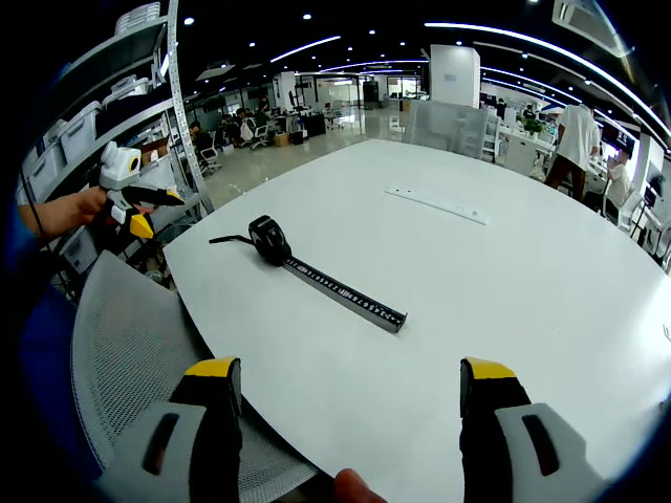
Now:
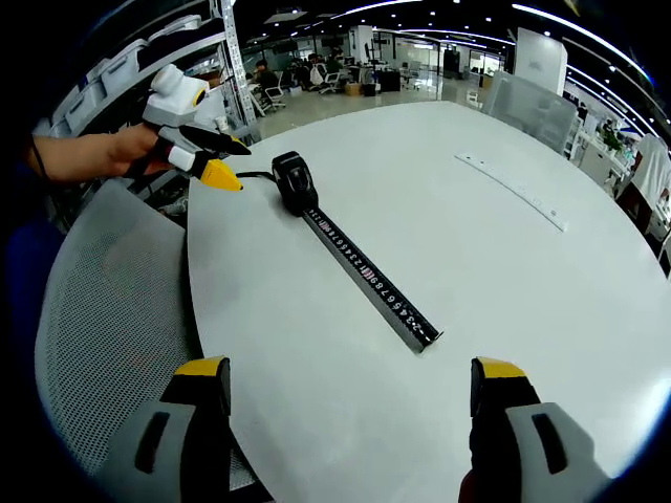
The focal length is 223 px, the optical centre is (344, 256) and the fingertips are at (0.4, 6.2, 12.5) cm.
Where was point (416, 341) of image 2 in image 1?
[391, 324]
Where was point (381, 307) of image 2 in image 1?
[360, 312]
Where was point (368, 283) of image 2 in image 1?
[347, 299]
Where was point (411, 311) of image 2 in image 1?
[382, 308]
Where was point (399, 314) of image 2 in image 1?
[375, 312]
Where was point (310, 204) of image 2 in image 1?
[286, 255]
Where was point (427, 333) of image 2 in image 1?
[397, 318]
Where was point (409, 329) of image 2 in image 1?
[384, 319]
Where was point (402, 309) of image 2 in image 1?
[375, 308]
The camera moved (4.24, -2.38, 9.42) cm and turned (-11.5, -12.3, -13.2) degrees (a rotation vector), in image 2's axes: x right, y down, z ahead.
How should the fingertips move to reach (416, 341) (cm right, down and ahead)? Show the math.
Match in image 1: (391, 324)
Lens distortion: small
With the camera's turn undone = (391, 324) rotated by (11.5, 12.3, 13.2) degrees = (428, 295)
Disparity in y = 295 - 341 = -46 px
Pixels from centre = 295 - 256 = 39 px
Depth = (focal length * move down - pixels from centre * move ahead) / disparity = (223 * (-2.38) - 39 * 9.42) / (-46) = (-530.74 - 367.38) / (-46) = -898.12 / (-46) = 19.5 cm
Right of the camera ≈ 6.9 cm
Down from the camera ≈ 8.1 cm
From the fingertips = (right, down, depth) - fingertips = (6.9, 8.1, 19.5) - (0.4, 6.2, 12.5) = (6.5, 1.9, 7.0) cm
If I closed now, would that point be between the fingertips? no
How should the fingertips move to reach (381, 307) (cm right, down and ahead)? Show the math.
Match in image 1: (360, 312)
Lens distortion: small
With the camera's turn undone = (360, 312) rotated by (11.5, 12.3, 13.2) degrees = (400, 275)
Disparity in y = 275 - 307 = -32 px
Pixels from centre = 275 - 256 = 19 px
Depth = (focal length * move down - pixels from centre * move ahead) / disparity = (223 * (-2.38) - 19 * 9.42) / (-32) = (-530.74 - 178.98) / (-32) = -709.72 / (-32) = 22.2 cm
Right of the camera = (x - centre x) * depth / focal length = (381 - 344) * 22.2 / 223 = 3.7 cm
Down from the camera = (y - centre y) * depth / focal length = (307 - 256) * 22.2 / 223 = 5.1 cm
From the fingertips = (right, down, depth) - fingertips = (3.7, 5.1, 22.2) - (0.4, 6.2, 12.5) = (3.3, -1.1, 9.7) cm
If I closed now, would that point be between the fingertips? no
